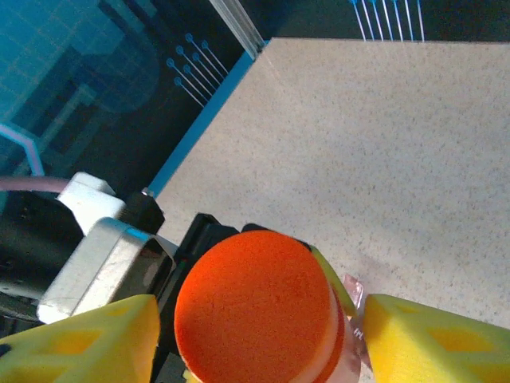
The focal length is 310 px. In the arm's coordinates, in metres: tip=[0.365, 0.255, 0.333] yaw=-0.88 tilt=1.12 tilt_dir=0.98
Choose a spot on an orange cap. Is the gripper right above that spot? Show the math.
Orange cap: at (251, 307)
Spot straight below the gripper: (260, 310)
Offset right in the image ≈ 0.002 m
Offset up in the image ≈ -0.002 m
Image right, in the arm's axes = (cos(yaw), sin(yaw)) = (cos(-0.88), sin(-0.88)) = (0.637, -0.771)
Image up, in the arm's axes = (-sin(yaw), cos(yaw)) = (0.771, 0.637)
Move = offset right × image right + offset up × image up = 0.002 × (0.637, -0.771) + (-0.002) × (0.771, 0.637) = (0.000, -0.003) m
Goal = tip + move = (0.365, 0.255) + (0.000, -0.003) = (0.365, 0.252) m
Distance to move = √(0.000² + (-0.003)²) = 0.003 m
Lined up (within 0.02 m)? 0.003 < 0.02, so yes
